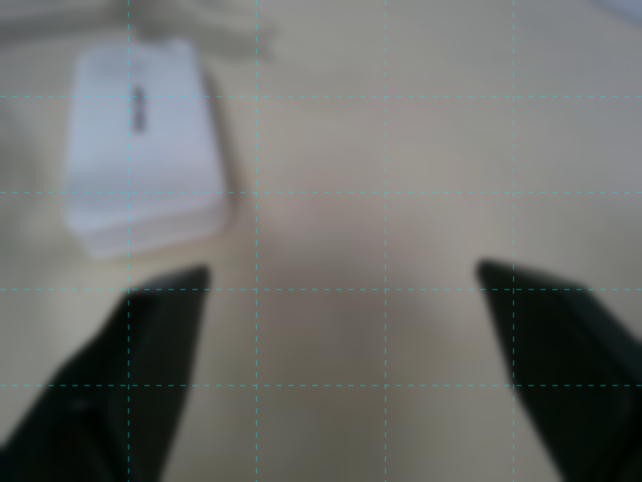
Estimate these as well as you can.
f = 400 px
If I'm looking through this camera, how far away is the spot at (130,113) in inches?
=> 9.4 inches
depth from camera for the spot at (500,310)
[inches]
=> 3.6 inches
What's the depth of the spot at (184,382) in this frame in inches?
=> 3.3 inches
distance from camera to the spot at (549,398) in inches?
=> 2.9 inches
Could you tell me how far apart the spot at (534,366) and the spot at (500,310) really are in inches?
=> 0.7 inches
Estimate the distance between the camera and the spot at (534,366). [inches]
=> 3.0 inches
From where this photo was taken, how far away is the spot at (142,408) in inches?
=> 2.5 inches
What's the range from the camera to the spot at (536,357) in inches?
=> 3.0 inches
